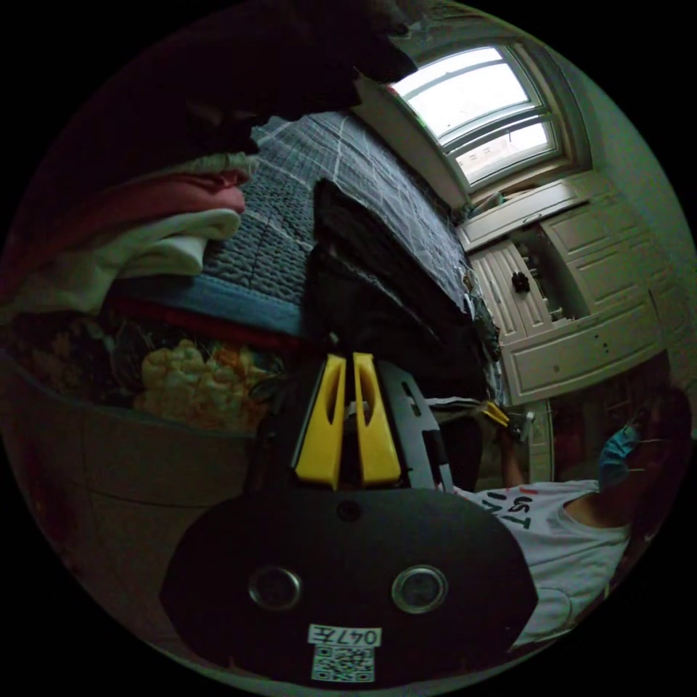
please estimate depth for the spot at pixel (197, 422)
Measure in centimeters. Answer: The camera is 18.1 centimeters from the spot at pixel (197, 422).
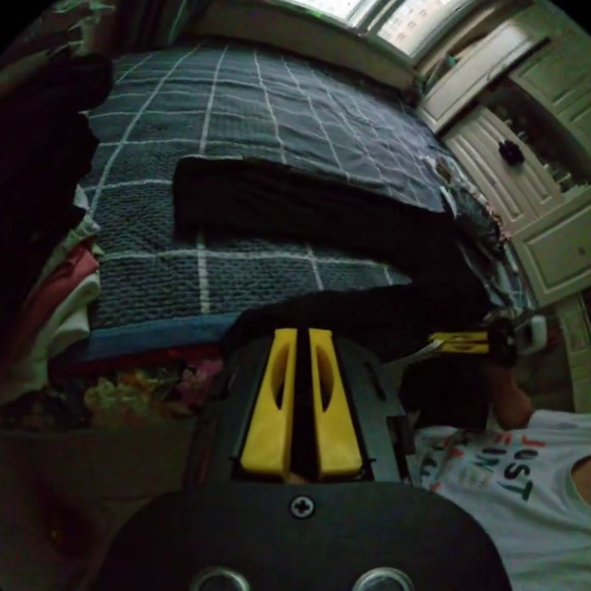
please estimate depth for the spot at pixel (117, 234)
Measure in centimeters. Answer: The camera is 36.1 centimeters from the spot at pixel (117, 234).
